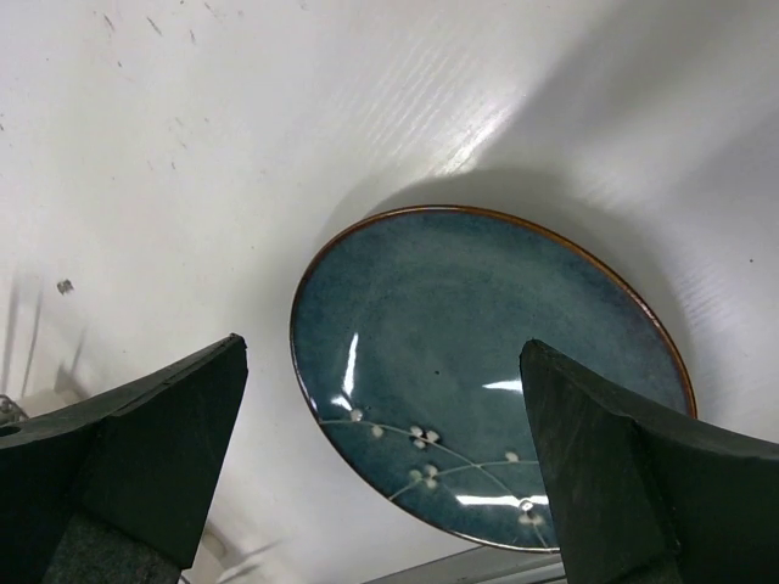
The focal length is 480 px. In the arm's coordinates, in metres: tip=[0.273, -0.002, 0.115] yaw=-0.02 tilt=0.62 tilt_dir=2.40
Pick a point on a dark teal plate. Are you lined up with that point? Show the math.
Dark teal plate: pixel (418, 309)
Spot straight below the gripper: (475, 256)
Error right in the image ≈ -0.030 m
Error up in the image ≈ -0.039 m
Image right, in the arm's axes = (cos(yaw), sin(yaw)) = (cos(-0.02), sin(-0.02)) = (1.000, -0.020)
Image up, in the arm's axes = (-sin(yaw), cos(yaw)) = (0.020, 1.000)
Move = error right * image right + error up * image up = -0.030 * (1.000, -0.020) + (-0.039) * (0.020, 1.000) = (-0.031, -0.038) m
Target = tip + move = (0.273, -0.002) + (-0.031, -0.038) = (0.242, -0.040) m
Length of the move = sqrt((-0.031)^2 + (-0.038)^2) = 0.049 m
Lined up (within 0.02 m)? 0.049 >= 0.02, so no
